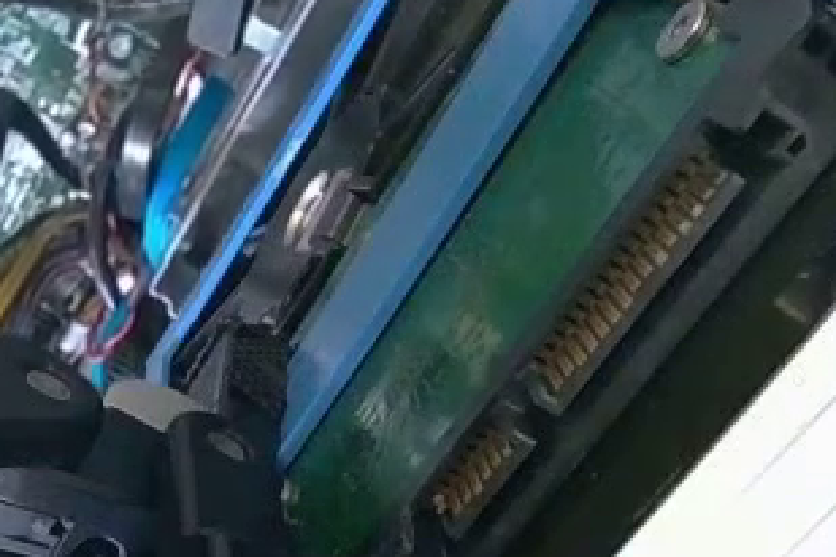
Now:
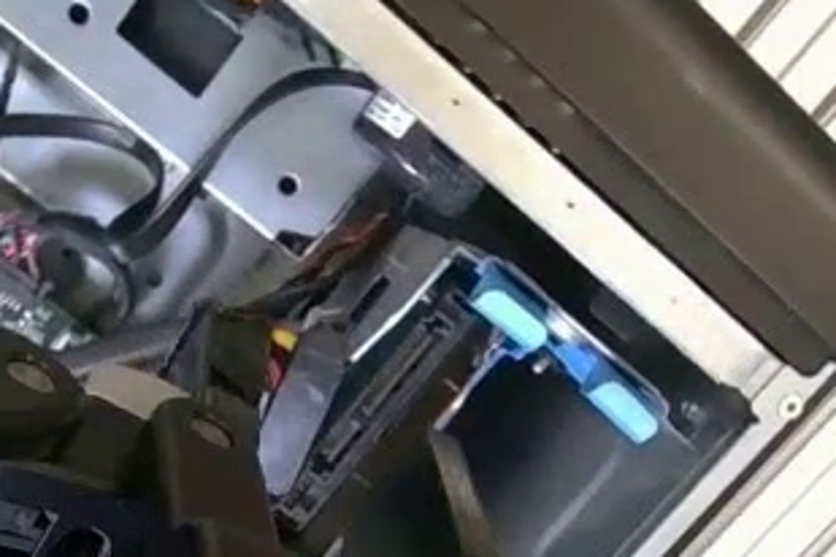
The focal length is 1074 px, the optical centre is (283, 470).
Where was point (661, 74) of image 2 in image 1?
out of view
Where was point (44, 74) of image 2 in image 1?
out of view
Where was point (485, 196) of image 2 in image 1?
out of view
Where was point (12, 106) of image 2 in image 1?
out of view
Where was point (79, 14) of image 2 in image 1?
out of view
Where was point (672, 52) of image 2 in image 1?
out of view
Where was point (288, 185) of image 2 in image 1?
out of view
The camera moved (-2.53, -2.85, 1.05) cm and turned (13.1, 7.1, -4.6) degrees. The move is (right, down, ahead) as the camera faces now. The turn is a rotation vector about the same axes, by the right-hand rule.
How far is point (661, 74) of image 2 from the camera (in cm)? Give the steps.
Same point in image 1: out of view, so can't triangulate
Estimated depth ≈ 18.9 cm
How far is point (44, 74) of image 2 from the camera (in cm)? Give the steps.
Same point in image 1: out of view, so can't triangulate
Estimated depth ≈ 31.7 cm
